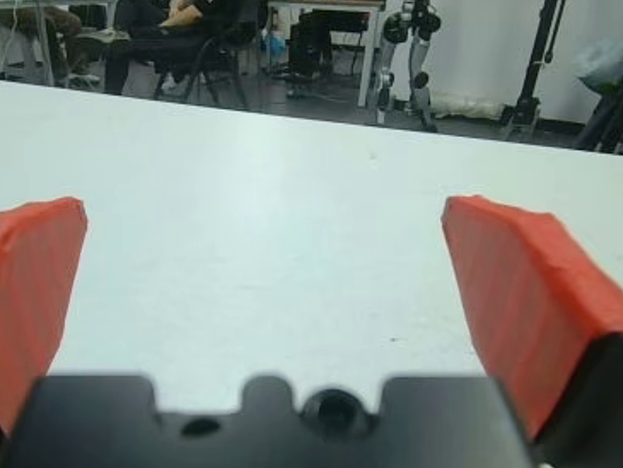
Tell me the distance from the camera to the spot at column 231, row 221.
A) 0.649 m
B) 0.372 m
B)
Can you estimate how far the spot at column 180, row 282 is from the spot at column 342, row 352?
A) 0.028 m
B) 0.054 m
C) 0.014 m
D) 0.105 m
D)
Does the spot at column 386, row 260 appear closer to the camera than the spot at column 465, row 60 in this picture?
A) No
B) Yes
B)
